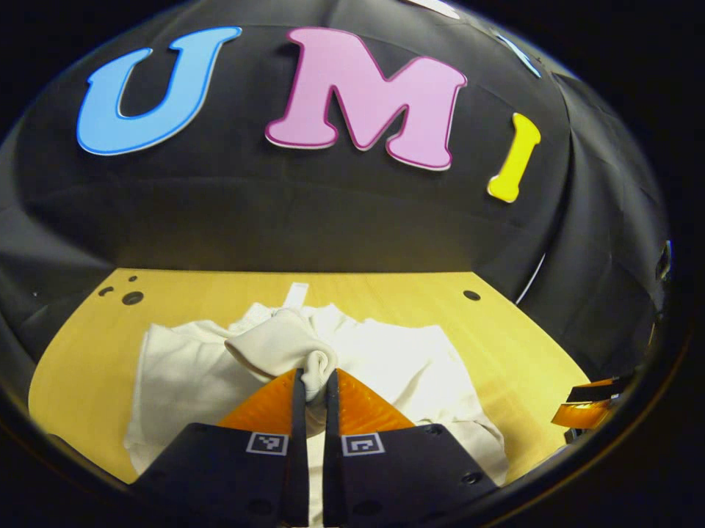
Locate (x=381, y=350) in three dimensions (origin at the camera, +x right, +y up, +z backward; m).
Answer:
(0.048, -0.150, -0.338)

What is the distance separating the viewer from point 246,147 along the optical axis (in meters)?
0.313

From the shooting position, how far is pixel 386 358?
325 millimetres

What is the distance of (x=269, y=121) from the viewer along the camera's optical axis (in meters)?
0.296

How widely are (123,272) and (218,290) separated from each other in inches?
11.77

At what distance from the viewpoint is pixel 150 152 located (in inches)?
9.55

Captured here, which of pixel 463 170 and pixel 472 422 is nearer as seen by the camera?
pixel 472 422

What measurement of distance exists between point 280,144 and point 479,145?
17.30 inches

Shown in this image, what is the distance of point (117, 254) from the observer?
0.333 metres

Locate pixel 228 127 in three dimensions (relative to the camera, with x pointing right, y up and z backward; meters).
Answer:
(-0.186, 0.255, -0.278)

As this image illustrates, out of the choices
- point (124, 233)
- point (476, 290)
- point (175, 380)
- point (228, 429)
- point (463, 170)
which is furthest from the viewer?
point (476, 290)

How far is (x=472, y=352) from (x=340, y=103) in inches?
22.11

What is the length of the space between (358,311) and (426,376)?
20.5 cm

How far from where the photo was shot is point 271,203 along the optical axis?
394mm

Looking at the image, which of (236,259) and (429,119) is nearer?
(429,119)

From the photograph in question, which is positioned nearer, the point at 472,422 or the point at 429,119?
the point at 472,422

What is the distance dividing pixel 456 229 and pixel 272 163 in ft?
1.519

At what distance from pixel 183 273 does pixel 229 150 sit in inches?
13.42

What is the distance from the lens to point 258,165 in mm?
340

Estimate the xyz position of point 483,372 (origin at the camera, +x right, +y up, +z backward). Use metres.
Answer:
(0.254, -0.221, -0.346)

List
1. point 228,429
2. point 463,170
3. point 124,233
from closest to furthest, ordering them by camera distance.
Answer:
point 228,429, point 124,233, point 463,170

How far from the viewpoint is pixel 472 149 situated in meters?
0.431

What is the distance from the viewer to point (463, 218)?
1.791 feet
